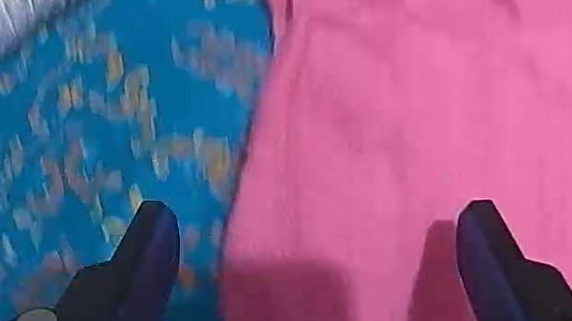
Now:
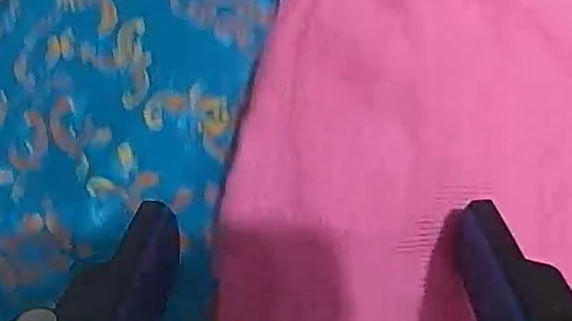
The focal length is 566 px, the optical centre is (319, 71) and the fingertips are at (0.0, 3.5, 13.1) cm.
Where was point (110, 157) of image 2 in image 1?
[122, 201]
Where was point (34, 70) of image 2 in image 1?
[47, 118]
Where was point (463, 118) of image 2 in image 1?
[451, 157]
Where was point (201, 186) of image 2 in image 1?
[207, 225]
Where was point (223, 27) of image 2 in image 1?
[223, 78]
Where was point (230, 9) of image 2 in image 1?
[229, 60]
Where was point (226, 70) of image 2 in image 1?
[226, 120]
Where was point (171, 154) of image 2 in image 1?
[178, 198]
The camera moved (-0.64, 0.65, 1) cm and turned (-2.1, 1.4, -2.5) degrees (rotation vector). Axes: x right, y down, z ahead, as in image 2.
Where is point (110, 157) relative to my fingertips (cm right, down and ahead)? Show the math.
Same point in image 1: (122, 201)
Lens distortion: too large to triangulate
Estimated depth ~ 15.2 cm
Right of the camera ~ -6.0 cm
Down from the camera ~ 2.5 cm
From the fingertips = (right, down, depth) - fingertips = (-6.0, 2.5, 15.2) - (0.0, 3.5, 13.1) = (-6.0, -1.0, 2.1) cm
If I closed now, would that point be between the fingertips? no
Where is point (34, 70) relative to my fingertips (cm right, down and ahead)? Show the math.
Same point in image 1: (47, 118)
Lens distortion: too large to triangulate
Estimated depth ~ 18.8 cm
Right of the camera ~ -10.4 cm
Down from the camera ~ 0.0 cm
From the fingertips = (right, down, depth) - fingertips = (-10.4, 0.0, 18.8) - (0.0, 3.5, 13.1) = (-10.4, -3.5, 5.7) cm
If I closed now, would that point be between the fingertips? no
